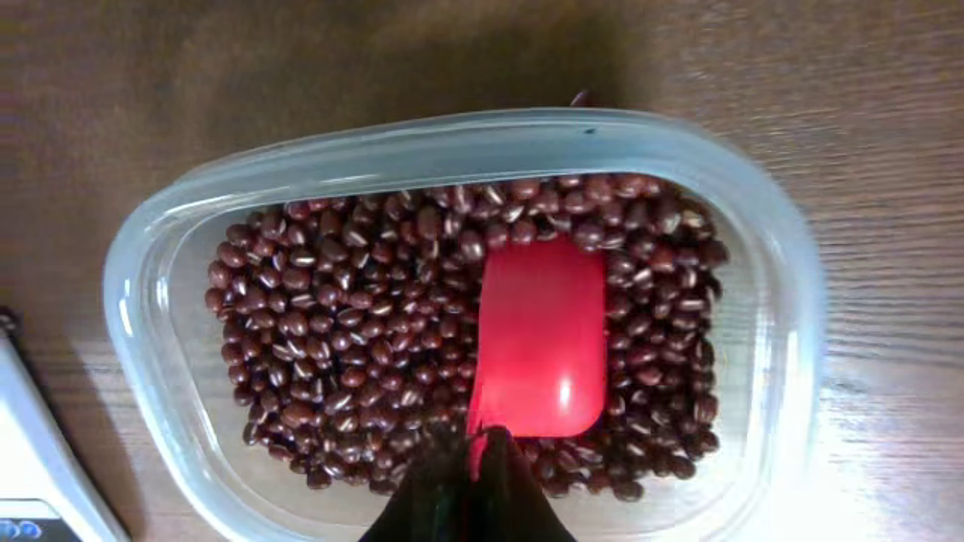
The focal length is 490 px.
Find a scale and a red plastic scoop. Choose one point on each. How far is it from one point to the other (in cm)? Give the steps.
Scale: at (54, 511), depth ≈ 24.0 cm
Red plastic scoop: at (539, 371), depth ≈ 11.4 cm
Offset across the image ≈ 24.3 cm
Depth offset = 24.0 − 11.4 = 12.6 cm
Distance = √(offset across the image² + depth offset²) = √(24.3² + 12.6²) = 27.4 cm
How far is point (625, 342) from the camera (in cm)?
12.4
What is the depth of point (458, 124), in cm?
9.5
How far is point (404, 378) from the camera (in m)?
0.137
